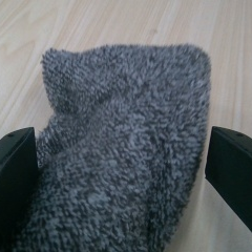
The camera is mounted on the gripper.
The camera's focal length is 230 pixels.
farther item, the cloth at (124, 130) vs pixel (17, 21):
pixel (17, 21)
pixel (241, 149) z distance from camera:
8.0cm
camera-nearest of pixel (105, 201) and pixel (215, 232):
pixel (105, 201)
